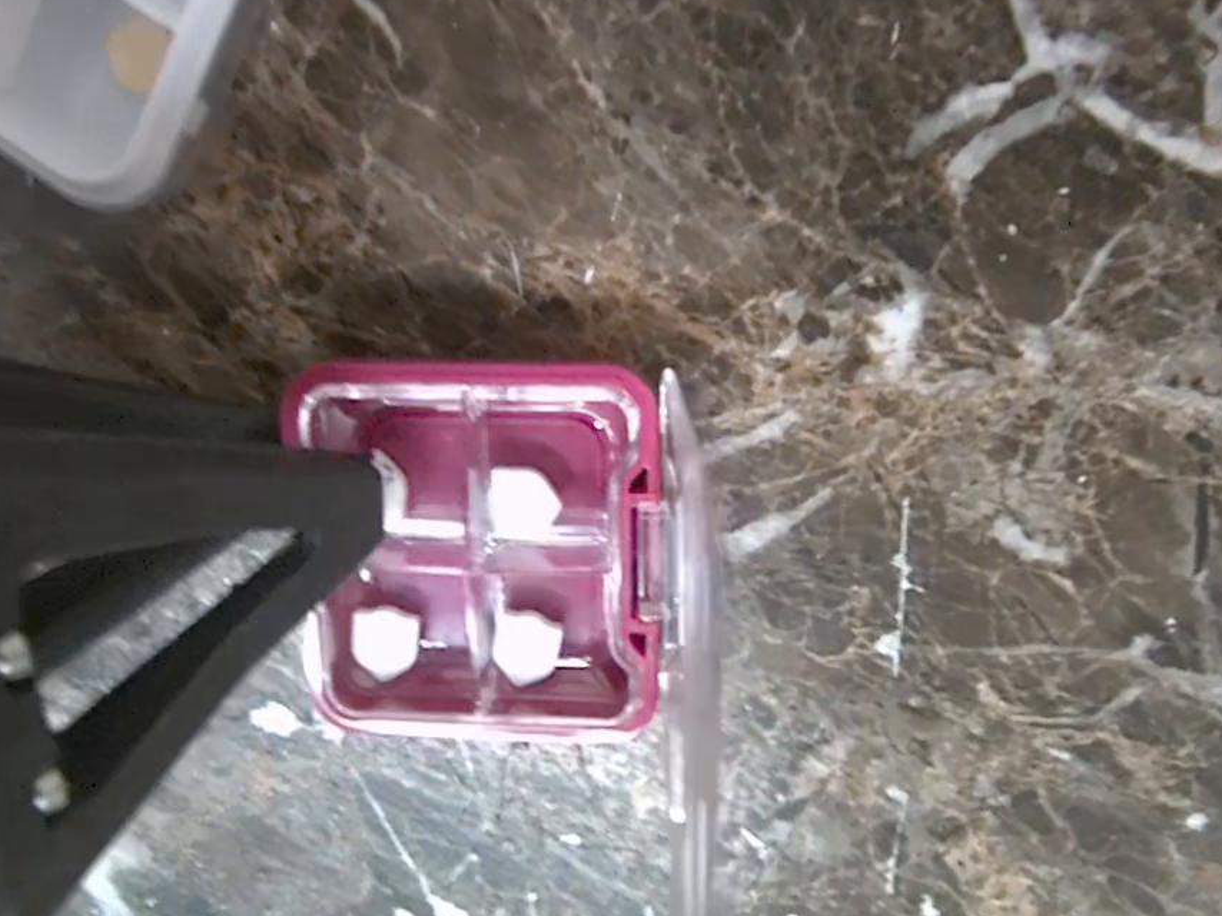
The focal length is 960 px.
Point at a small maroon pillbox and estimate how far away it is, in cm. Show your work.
Position in the image: (482, 548)
Opposite edges: (307, 638), (706, 625)
Span in pixels = sqrt((706 - 307)**2 + (638 - 625)**2) = 399 px
Real span ~ 7.7 cm
Depth = focal length * real span / span in pixels = 960 * 7.7 / 399 = 18.5 cm
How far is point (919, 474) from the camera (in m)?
0.18
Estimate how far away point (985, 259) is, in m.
0.17
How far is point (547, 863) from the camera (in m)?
0.21
